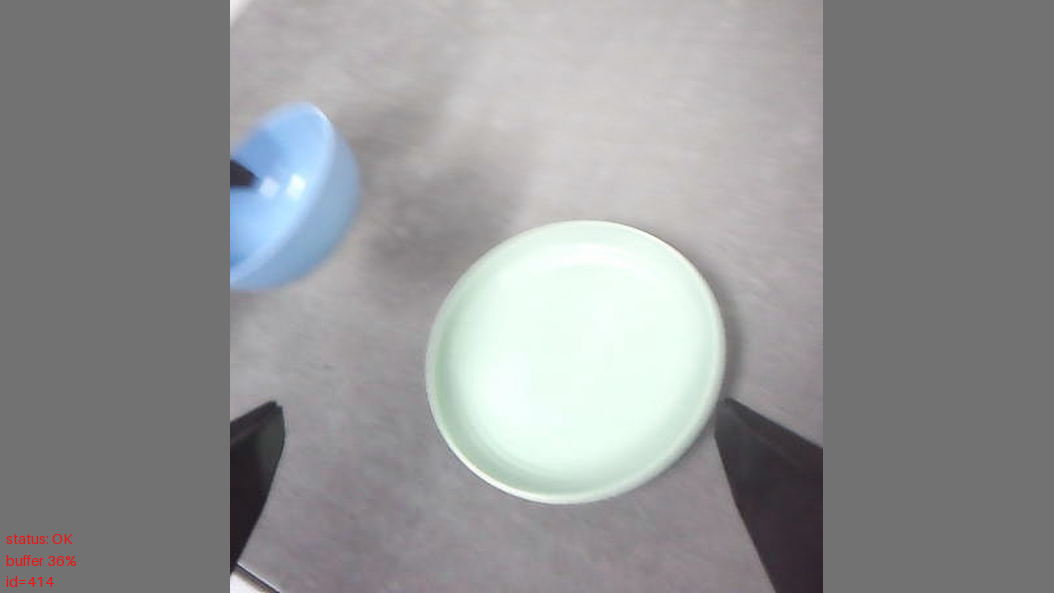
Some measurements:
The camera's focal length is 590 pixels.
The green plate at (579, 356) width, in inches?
7.9in
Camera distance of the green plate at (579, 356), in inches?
16.2in
